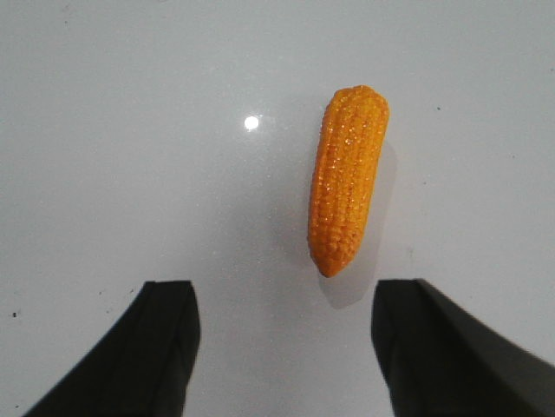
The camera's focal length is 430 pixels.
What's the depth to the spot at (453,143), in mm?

327mm

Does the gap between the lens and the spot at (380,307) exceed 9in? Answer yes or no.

no

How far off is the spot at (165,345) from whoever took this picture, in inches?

3in

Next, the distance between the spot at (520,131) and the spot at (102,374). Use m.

0.34m

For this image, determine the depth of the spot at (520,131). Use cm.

33cm

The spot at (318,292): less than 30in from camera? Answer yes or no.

yes

